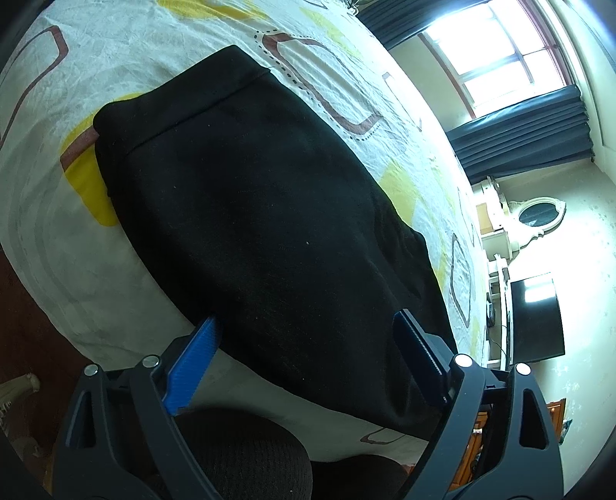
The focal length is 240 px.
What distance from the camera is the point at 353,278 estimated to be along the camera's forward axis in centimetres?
17.7

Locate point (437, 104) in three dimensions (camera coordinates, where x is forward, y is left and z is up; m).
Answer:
(2.268, -1.654, 1.845)

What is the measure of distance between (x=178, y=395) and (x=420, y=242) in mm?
309

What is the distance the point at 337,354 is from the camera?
0.151 metres

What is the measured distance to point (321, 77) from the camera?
0.282 metres

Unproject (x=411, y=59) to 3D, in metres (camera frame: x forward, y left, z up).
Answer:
(1.977, -1.262, 2.294)

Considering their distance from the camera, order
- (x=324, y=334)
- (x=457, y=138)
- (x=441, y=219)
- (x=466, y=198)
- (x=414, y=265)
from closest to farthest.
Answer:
(x=324, y=334), (x=414, y=265), (x=441, y=219), (x=466, y=198), (x=457, y=138)

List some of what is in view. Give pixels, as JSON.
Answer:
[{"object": "patterned bedsheet", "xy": [50, 239]}]

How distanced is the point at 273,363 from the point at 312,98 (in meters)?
0.280

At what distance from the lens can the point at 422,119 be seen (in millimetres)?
774

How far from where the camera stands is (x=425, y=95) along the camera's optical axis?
2256 millimetres

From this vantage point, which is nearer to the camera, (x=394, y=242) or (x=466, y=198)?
(x=394, y=242)

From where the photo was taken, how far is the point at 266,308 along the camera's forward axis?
0.124 meters

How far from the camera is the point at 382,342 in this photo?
191 millimetres

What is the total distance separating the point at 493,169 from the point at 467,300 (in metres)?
3.016

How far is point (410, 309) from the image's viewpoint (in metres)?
0.250

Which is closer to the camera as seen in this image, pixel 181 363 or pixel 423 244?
pixel 181 363

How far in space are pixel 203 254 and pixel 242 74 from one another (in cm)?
14.8
